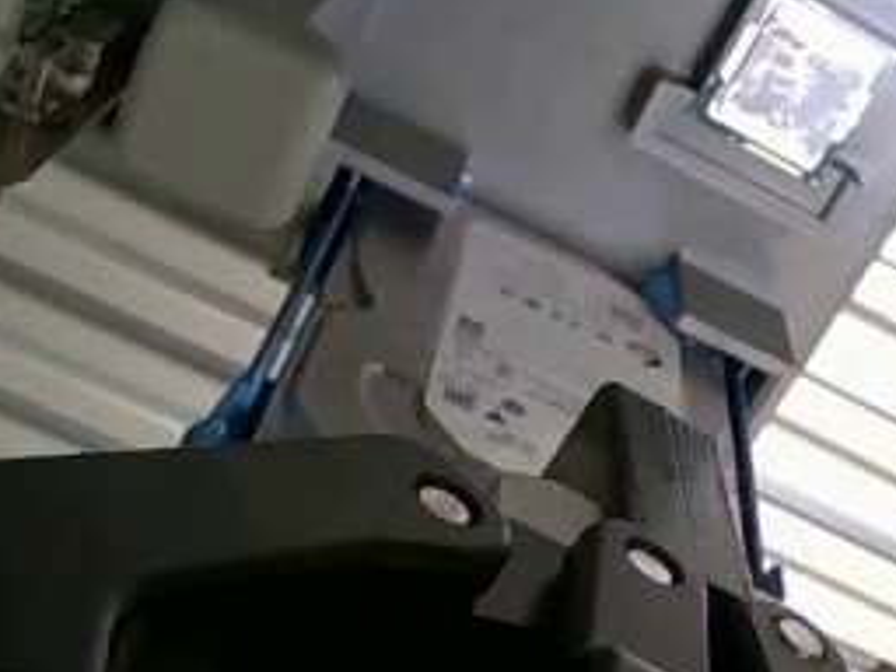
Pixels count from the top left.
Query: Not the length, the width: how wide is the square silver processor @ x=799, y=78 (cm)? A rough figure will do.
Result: 4 cm
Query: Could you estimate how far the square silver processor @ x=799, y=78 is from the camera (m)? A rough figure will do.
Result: 0.33 m
